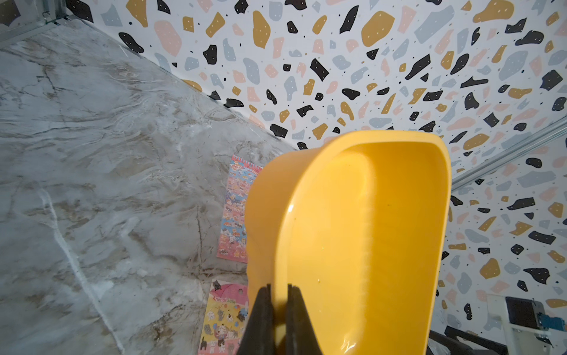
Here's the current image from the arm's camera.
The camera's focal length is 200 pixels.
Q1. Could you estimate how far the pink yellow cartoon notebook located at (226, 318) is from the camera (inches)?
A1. 10.6in

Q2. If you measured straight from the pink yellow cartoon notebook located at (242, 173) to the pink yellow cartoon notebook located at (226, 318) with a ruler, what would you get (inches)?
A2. 9.7in

